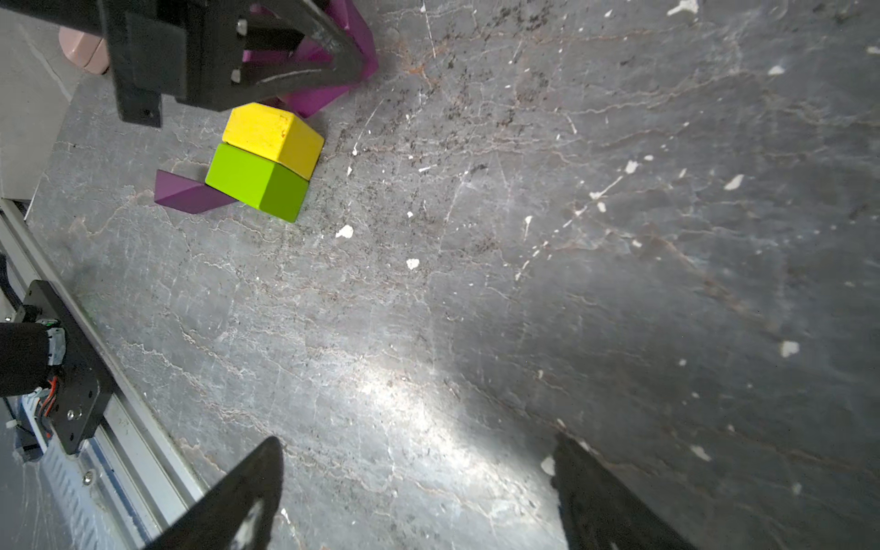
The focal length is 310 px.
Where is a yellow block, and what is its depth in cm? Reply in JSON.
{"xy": [264, 130], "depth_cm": 19.4}
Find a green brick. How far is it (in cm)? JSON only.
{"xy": [252, 178], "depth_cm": 19.3}
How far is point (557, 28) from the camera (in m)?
0.163
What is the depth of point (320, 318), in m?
0.196
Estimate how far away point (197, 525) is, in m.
0.062
